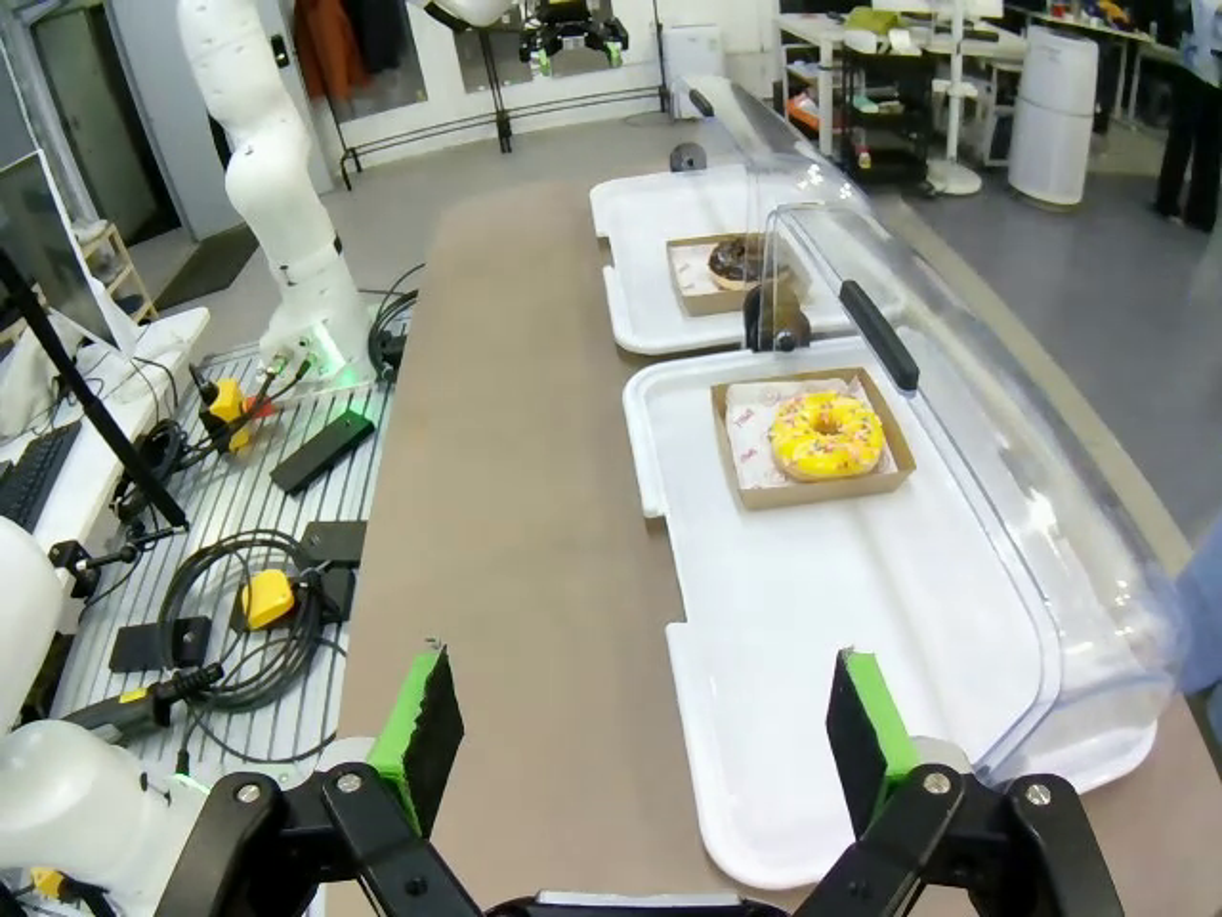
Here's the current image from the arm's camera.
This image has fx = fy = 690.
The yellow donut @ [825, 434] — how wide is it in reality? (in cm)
9.2 cm
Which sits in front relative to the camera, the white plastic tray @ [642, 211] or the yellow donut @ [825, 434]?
the yellow donut
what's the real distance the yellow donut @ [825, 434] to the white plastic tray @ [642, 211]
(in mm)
531 mm
